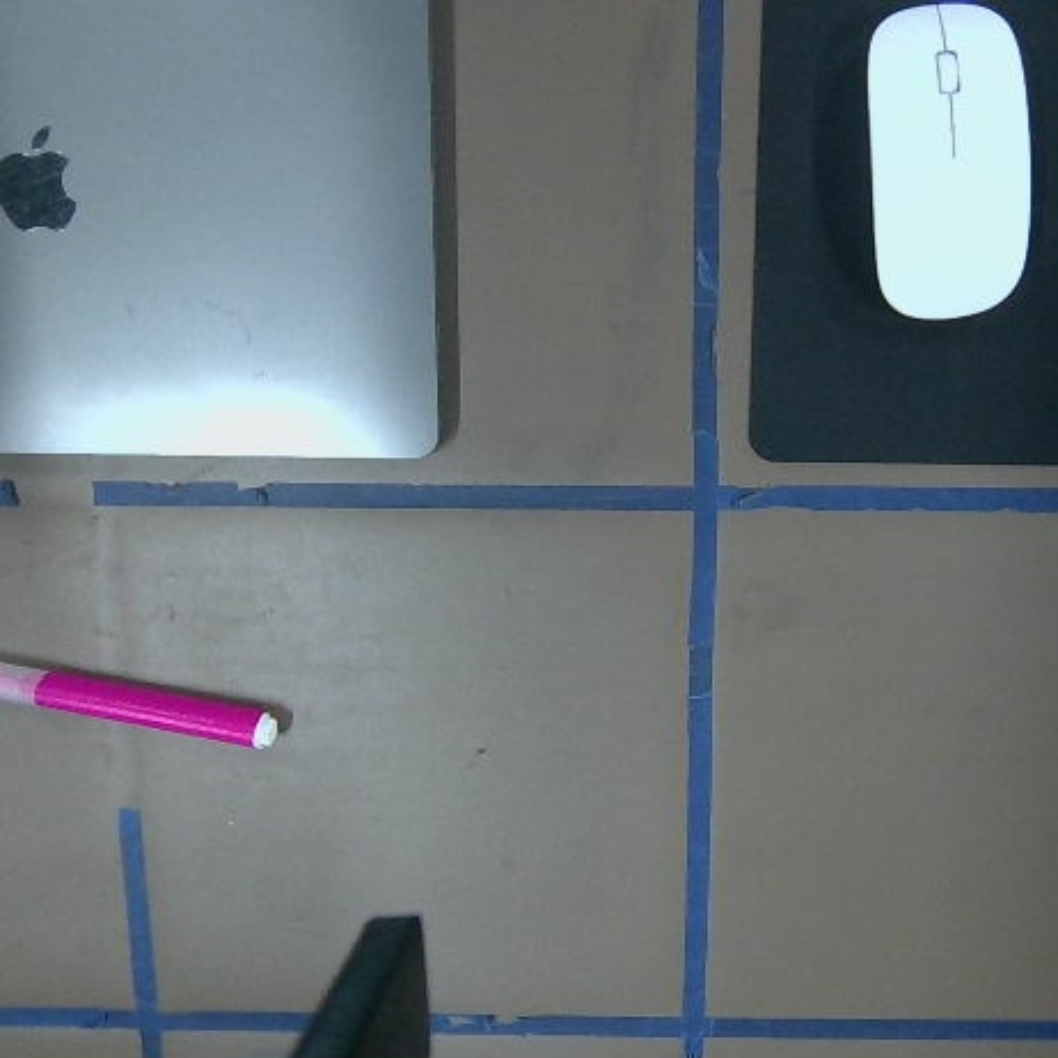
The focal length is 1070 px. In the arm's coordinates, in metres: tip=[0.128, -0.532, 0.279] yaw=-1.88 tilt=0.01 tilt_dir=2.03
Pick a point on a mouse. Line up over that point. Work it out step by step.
Mouse: at (946, 74)
Where the gripper would land: (700, 607)
Error right in the image: about 0.093 m
Error up in the image: about 0.199 m
Image right, in the arm's axes = (cos(yaw), sin(yaw)) = (cos(-1.88), sin(-1.88)) = (-0.304, -0.953)
Image up, in the arm's axes = (-sin(yaw), cos(yaw)) = (0.953, -0.304)
Move = error right * image right + error up * image up = 0.093 * (-0.304, -0.953) + 0.199 * (0.953, -0.304) = (0.161, -0.149) m
Target = tip + move = (0.128, -0.532) + (0.161, -0.149) = (0.289, -0.681) m
Length of the move = sqrt(0.161^2 + (-0.149)^2) = 0.219 m
Lined up to begin with (within 0.02 m)? 0.219 >= 0.02, so no
